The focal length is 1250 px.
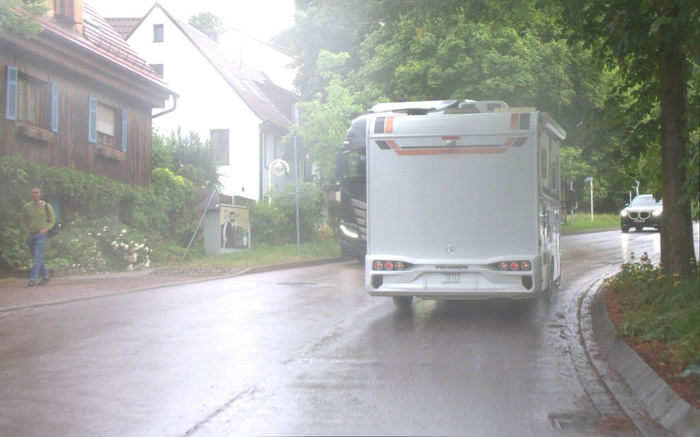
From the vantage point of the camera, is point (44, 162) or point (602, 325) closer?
point (602, 325)

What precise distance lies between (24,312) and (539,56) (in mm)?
27248

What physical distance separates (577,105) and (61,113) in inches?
1005

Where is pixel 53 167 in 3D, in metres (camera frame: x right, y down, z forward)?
(-6.48, -1.02, 27.50)

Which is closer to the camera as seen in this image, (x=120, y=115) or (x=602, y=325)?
(x=602, y=325)

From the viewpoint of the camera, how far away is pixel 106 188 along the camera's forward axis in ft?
98.7

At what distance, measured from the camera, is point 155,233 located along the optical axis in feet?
104

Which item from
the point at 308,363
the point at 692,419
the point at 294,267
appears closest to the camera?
the point at 692,419

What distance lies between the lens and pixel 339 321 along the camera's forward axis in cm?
1595

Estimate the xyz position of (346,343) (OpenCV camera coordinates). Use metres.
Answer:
(-0.01, 1.37, 13.28)

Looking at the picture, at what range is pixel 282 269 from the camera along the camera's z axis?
1062 inches

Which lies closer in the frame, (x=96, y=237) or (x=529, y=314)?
(x=529, y=314)

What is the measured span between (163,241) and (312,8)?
21.9m

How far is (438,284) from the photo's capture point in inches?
607

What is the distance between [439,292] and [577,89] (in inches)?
1347

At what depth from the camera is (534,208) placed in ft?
49.9

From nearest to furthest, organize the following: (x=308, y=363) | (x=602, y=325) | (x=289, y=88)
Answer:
(x=308, y=363) < (x=602, y=325) < (x=289, y=88)

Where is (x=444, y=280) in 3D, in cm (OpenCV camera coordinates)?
(119, 82, 1535)

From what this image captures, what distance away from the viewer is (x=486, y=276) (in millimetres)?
15274

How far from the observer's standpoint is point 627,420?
29.1 ft

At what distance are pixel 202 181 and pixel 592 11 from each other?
85.9 ft

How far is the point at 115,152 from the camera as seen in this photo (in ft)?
104

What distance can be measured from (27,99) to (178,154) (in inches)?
605
